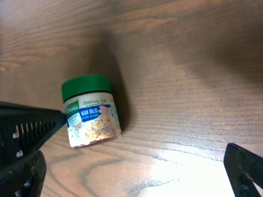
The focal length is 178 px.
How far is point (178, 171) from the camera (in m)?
0.21
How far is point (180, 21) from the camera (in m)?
0.21
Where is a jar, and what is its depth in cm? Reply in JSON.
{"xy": [96, 130], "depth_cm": 20.4}
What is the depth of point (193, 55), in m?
0.20
